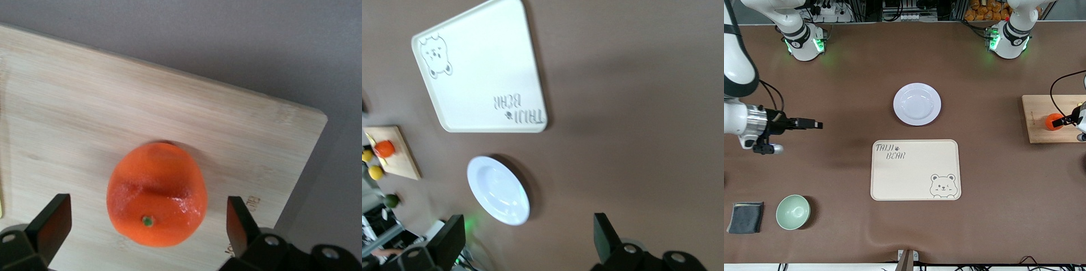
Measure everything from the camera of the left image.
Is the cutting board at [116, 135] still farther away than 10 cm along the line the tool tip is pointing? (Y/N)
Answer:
N
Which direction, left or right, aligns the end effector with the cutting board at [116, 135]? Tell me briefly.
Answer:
That's left.
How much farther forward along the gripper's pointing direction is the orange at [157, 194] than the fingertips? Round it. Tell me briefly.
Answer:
1 cm.
